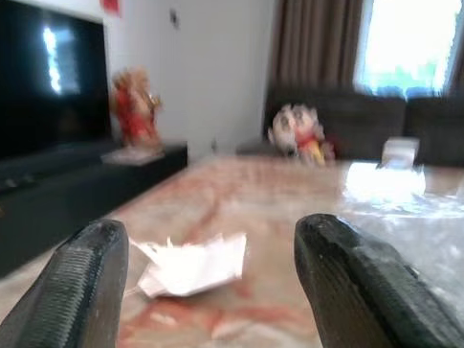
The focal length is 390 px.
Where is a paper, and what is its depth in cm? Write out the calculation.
Position in the image: (190, 263)
Opposite edges: (145, 269), (243, 263)
Size in pixels = √((243 − 145)² + (269 − 263)²) = 98 px
Actual size ≈ 9.8 cm
Depth = focal length × actual size ÷ size in pixels = 390 × 9.8 ÷ 98 = 39.0 cm
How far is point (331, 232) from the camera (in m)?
0.085
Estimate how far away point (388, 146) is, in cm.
42.4
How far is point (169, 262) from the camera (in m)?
0.405
